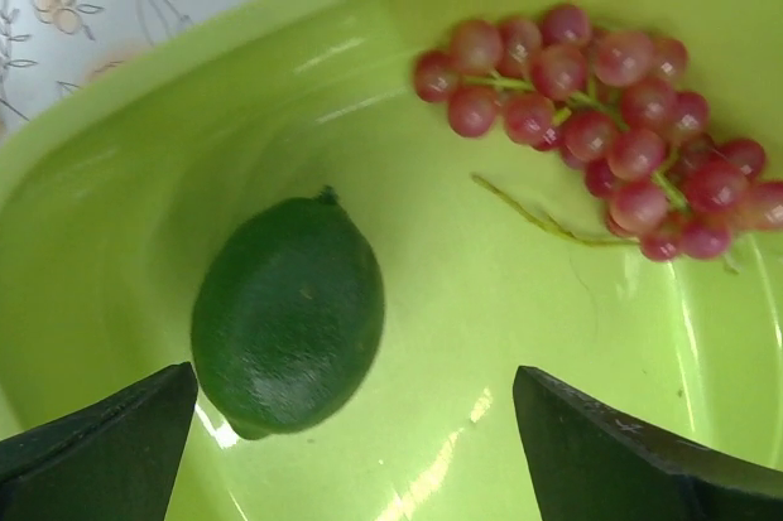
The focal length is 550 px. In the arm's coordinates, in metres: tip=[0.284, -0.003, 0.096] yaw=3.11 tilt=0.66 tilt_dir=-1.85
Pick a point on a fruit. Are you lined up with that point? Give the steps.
Fruit: at (288, 305)
Spot straight below the gripper: (337, 346)
Error right in the picture ≈ -0.015 m
Error up in the picture ≈ 0.015 m
Picture right, in the arm's axes = (cos(yaw), sin(yaw)) = (cos(3.11), sin(3.11)) = (-1.000, 0.032)
Picture up, in the arm's axes = (-sin(yaw), cos(yaw)) = (-0.032, -1.000)
Move = error right * picture right + error up * picture up = -0.015 * (-1.000, 0.032) + 0.015 * (-0.032, -1.000) = (0.015, -0.015) m
New position = tip + move = (0.284, -0.003) + (0.015, -0.015) = (0.299, -0.018) m
Length of the move = sqrt(0.015^2 + (-0.015)^2) = 0.021 m
Lined up (within 0.02 m)? 0.021 >= 0.02, so no
